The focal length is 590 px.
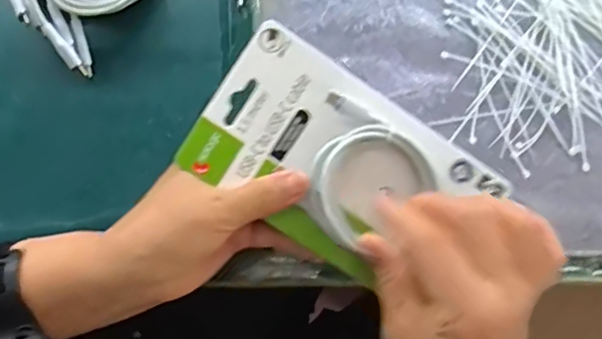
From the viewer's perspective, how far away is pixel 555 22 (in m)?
0.419

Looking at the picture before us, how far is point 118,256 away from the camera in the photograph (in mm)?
320

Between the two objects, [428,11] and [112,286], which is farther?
[428,11]

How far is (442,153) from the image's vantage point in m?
0.360

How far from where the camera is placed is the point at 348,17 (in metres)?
0.432

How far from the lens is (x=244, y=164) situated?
0.350m

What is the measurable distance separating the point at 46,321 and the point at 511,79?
337 mm

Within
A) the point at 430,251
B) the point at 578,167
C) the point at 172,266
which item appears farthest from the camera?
the point at 578,167

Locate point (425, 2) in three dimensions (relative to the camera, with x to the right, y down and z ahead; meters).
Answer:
(0.091, -0.123, 0.433)

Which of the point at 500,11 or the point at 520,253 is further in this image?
the point at 500,11

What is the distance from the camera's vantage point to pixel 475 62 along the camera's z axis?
416 millimetres

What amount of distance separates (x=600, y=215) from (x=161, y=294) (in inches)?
11.40

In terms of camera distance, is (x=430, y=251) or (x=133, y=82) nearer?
(x=430, y=251)

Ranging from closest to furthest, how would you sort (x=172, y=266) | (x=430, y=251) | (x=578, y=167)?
(x=430, y=251) < (x=172, y=266) < (x=578, y=167)

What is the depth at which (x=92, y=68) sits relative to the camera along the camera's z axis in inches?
16.78

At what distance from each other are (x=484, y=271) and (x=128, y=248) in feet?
0.616

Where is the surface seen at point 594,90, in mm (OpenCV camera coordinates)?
(204, -55, 410)

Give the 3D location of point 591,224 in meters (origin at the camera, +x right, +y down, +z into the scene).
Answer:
(0.194, 0.037, 0.394)

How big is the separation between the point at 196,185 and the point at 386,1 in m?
0.208

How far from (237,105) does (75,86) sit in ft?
0.506

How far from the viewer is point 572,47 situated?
1.364 ft

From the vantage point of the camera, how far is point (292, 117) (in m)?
0.351

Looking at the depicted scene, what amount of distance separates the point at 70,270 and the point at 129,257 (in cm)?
3.3
